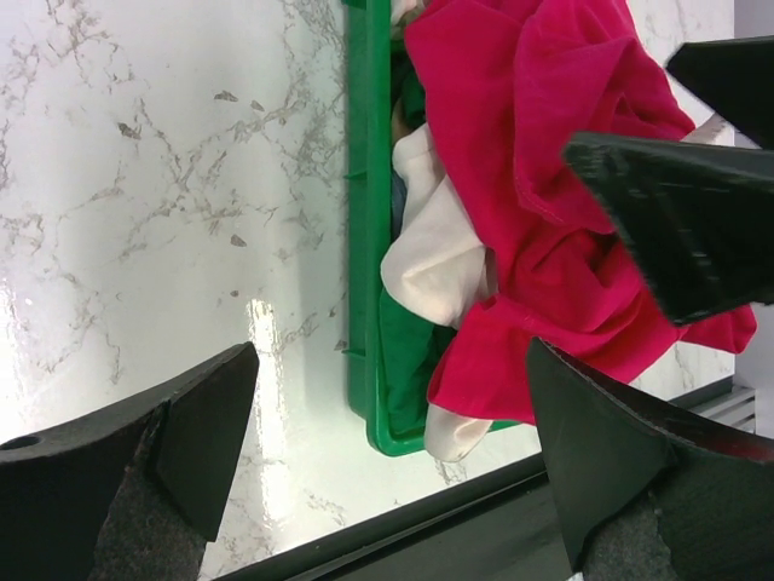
[request] Answer right or left: which side of the red shirt at (544, 182) is the gripper on in the image?
[reply] left
[request] Left or right: which lateral move takes the gripper away from the cream shirt at (435, 260)?
[reply] left
[request] Moving 4.9 cm along the pointing direction, do the gripper's fingertips undershoot the red shirt at (544, 182)? Answer yes or no.
[reply] yes
